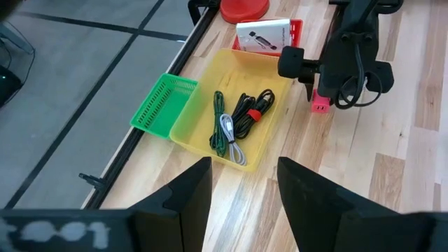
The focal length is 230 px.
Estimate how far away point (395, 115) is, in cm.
44.6
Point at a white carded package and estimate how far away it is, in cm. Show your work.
Position in the image: (263, 35)
Endpoints: (238, 37), (290, 35)
Size in pixels = sqrt((290 - 238)**2 + (37 - 35)**2) = 52 px
Actual size ~ 11.7 cm
Depth = focal length * actual size / size in pixels = 230 * 11.7 / 52 = 51.8 cm
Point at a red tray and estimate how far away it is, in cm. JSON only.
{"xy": [296, 22], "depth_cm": 54.4}
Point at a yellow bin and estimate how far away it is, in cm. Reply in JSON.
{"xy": [240, 73], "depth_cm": 57.9}
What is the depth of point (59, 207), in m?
1.462
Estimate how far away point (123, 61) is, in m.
2.013
